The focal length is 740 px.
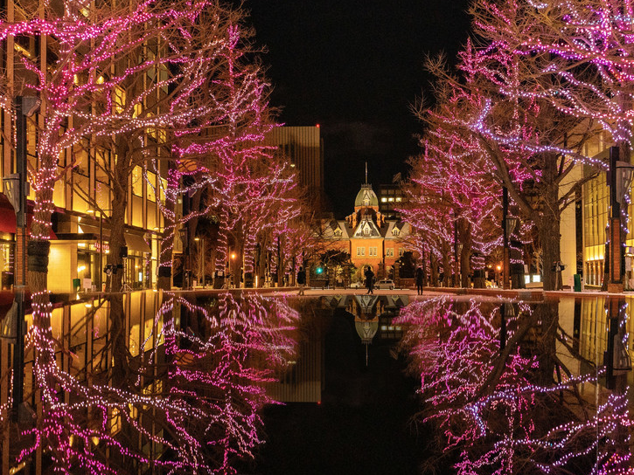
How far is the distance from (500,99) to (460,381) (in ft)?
83.0

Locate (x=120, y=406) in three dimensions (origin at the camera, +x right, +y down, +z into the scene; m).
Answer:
(-1.53, 1.32, 5.80)

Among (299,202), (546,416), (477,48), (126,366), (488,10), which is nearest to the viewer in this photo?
(546,416)

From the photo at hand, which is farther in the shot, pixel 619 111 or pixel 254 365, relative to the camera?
pixel 619 111

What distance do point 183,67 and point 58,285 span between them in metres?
15.5

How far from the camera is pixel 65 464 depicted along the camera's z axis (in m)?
4.06

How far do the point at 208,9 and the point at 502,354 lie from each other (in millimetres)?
21159

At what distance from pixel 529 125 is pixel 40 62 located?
21195mm

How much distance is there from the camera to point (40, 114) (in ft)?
102

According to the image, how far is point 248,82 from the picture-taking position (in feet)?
95.3

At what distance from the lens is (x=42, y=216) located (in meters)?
19.9

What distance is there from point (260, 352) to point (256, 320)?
22.1 feet

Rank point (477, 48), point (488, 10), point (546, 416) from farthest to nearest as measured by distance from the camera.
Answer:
point (477, 48), point (488, 10), point (546, 416)

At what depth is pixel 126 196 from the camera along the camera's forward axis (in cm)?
2769

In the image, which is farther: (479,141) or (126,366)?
(479,141)

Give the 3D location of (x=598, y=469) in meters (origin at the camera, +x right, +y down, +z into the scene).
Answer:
(1.51, 1.25, 3.94)

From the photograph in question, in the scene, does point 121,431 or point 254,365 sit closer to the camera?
point 121,431

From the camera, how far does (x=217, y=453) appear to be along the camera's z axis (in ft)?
14.4

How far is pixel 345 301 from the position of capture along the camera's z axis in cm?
3028

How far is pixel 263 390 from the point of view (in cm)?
670

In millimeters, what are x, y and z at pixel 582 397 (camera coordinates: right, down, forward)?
(2236, 1349, 6159)

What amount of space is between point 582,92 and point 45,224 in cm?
1857

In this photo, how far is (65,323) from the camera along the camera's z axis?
14.7 metres
